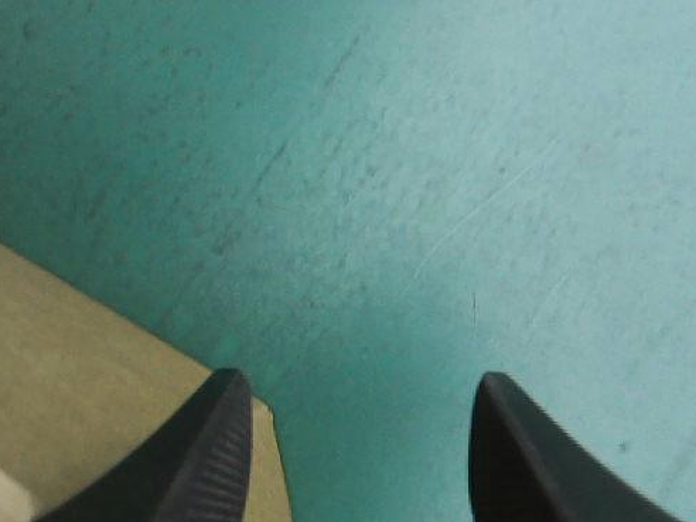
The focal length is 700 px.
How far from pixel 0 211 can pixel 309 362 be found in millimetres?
137

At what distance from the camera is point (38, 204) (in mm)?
280

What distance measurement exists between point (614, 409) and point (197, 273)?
0.550 ft

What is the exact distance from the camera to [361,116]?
10.93 inches

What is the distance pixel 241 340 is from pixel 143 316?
0.130ft

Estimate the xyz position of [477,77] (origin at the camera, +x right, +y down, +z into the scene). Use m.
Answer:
(0.052, -0.073, 0.277)

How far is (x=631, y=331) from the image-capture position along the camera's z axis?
26.7cm

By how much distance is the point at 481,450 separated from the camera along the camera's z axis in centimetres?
11.2

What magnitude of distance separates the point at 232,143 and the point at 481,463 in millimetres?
197

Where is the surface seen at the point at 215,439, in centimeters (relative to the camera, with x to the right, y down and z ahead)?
(-1.8, 2.4, 9.6)

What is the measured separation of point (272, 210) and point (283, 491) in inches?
4.18

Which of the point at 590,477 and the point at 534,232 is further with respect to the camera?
the point at 534,232

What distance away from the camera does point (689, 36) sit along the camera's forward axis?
0.275 m

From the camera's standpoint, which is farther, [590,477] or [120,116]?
[120,116]

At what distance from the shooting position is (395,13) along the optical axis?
28.0 cm

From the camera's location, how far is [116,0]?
285mm

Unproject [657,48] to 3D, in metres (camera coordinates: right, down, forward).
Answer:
(0.122, -0.084, 0.275)

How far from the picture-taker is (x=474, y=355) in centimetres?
26.9

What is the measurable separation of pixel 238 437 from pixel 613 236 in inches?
7.98

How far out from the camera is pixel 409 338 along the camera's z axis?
0.886 feet
